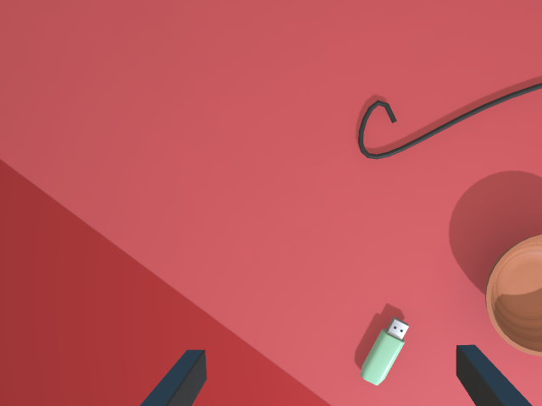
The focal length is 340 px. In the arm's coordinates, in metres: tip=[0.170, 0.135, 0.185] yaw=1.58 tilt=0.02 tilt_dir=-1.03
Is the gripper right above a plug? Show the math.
Plug: pixel (384, 352)
Spot straight below the gripper: (331, 256)
Offset right in the image ~ 0.037 m
Offset up in the image ~ -0.069 m
Image right, in the arm's axes = (cos(yaw), sin(yaw)) = (cos(1.58), sin(1.58)) = (-0.009, 1.000)
Image up, in the arm's axes = (-sin(yaw), cos(yaw)) = (-1.000, -0.009)
Move = offset right * image right + offset up * image up = 0.037 * (-0.009, 1.000) + (-0.069) * (-1.000, -0.009) = (0.069, 0.038) m
New position = tip + move = (0.170, 0.135) + (0.069, 0.038) = (0.239, 0.173) m
Length of the move = sqrt(0.069**2 + 0.038**2) = 0.079 m
Lined up (within 0.02 m)? 0.079 >= 0.02, so no
